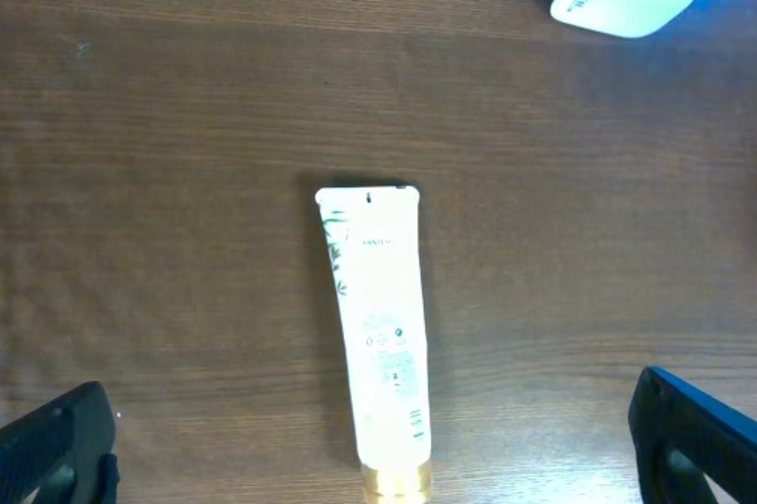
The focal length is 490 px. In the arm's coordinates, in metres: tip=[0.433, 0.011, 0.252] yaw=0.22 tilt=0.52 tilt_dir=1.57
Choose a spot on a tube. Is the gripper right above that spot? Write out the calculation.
Tube: at (370, 225)
Going straight down, the gripper lands at: (313, 299)
Error right in the image ≈ 0.037 m
Error up in the image ≈ 0.052 m
Image right, in the arm's axes = (cos(yaw), sin(yaw)) = (cos(0.22), sin(0.22)) = (0.976, 0.218)
Image up, in the arm's axes = (-sin(yaw), cos(yaw)) = (-0.218, 0.976)
Move = error right × image right + error up × image up = 0.037 × (0.976, 0.218) + 0.052 × (-0.218, 0.976) = (0.025, 0.059) m
New position = tip + move = (0.433, 0.011) + (0.025, 0.059) = (0.458, 0.070) m
Length of the move = √(0.025² + 0.059²) = 0.064 m
Lined up (within 0.02 m)? 0.064 ≥ 0.02, so no
